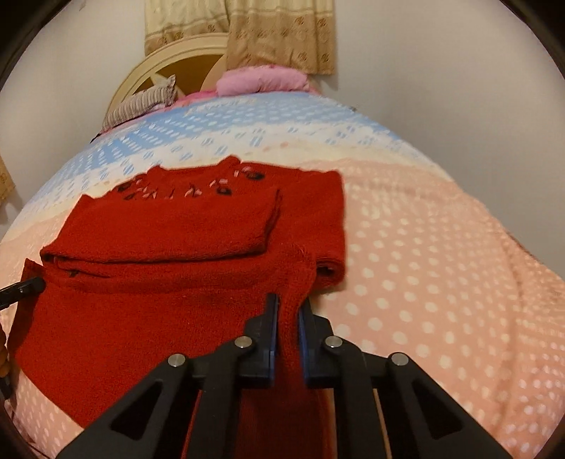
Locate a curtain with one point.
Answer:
[278, 31]

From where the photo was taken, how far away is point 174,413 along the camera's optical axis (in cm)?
4.4

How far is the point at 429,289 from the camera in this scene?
151 millimetres

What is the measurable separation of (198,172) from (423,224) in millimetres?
329

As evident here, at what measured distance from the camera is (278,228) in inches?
7.23

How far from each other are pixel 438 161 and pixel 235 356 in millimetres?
1625

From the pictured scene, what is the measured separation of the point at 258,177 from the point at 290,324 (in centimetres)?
22.5

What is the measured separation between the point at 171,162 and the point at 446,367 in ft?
1.623

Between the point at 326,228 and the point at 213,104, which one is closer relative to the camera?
the point at 326,228

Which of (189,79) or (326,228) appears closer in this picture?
(326,228)

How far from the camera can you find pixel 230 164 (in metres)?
0.313

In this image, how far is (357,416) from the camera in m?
0.042

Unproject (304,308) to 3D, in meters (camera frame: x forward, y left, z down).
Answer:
(0.104, -0.010, 0.032)

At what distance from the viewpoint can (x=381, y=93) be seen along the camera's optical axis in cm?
144.7

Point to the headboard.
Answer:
(169, 63)

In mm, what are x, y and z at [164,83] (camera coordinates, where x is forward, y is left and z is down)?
(1127, 918, -1232)

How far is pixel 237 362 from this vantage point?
0.068m

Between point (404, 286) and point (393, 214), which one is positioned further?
point (393, 214)

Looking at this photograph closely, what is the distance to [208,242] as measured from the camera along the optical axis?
0.570 feet
